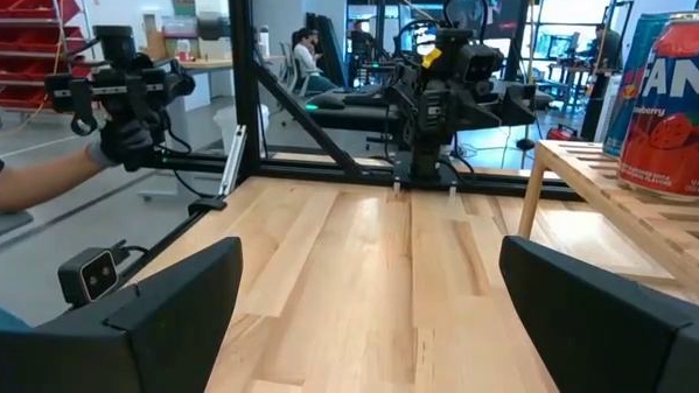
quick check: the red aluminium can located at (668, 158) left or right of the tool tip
Right.

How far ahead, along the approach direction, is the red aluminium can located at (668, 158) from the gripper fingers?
16.1cm.

